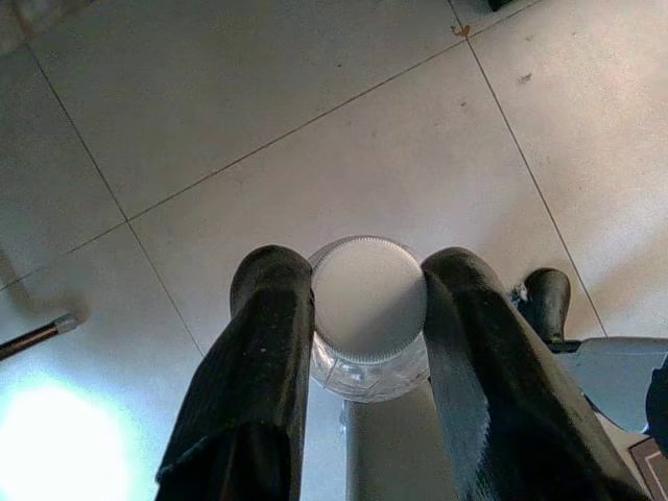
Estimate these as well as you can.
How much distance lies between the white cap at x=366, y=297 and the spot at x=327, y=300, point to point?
0.9 centimetres
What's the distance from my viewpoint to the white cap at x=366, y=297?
9.4 centimetres
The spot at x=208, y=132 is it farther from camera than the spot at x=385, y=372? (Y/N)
Y
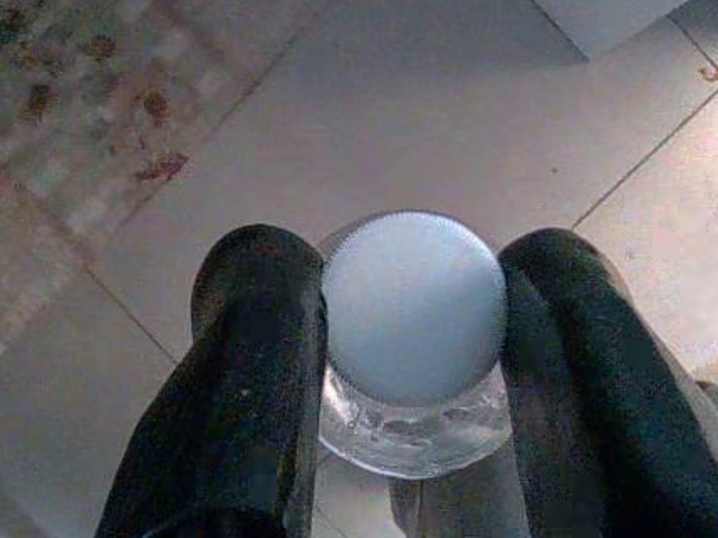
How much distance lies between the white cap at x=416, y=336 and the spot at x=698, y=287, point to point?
64.6 centimetres
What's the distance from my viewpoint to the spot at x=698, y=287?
65.5 centimetres
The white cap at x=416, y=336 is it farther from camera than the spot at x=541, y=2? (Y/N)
N
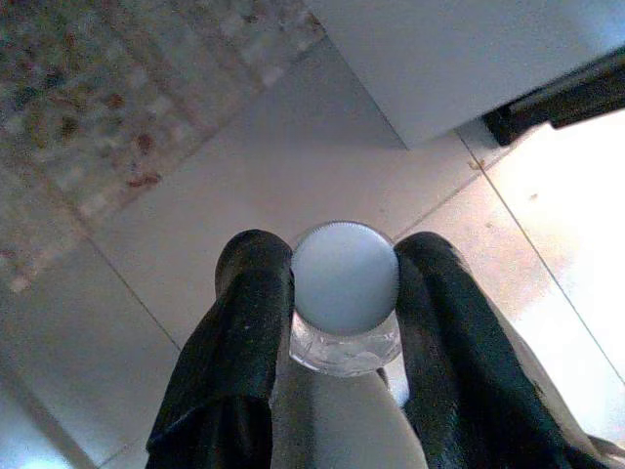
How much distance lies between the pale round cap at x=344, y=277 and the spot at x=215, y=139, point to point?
57.6 centimetres
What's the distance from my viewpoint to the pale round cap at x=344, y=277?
9.5 centimetres
